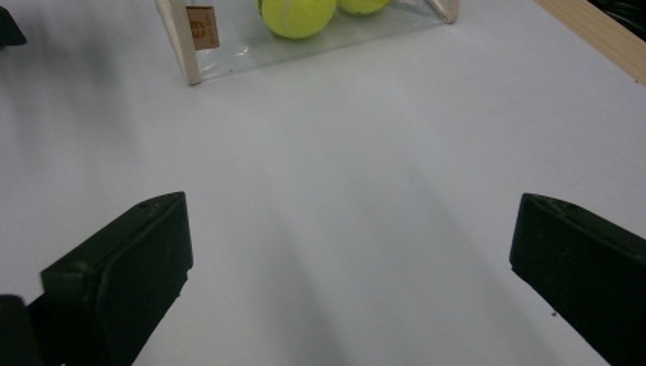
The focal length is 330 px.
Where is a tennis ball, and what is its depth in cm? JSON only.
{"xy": [297, 19], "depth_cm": 25.9}
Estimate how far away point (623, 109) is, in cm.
26.5
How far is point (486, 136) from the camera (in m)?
0.244
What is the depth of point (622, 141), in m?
0.249
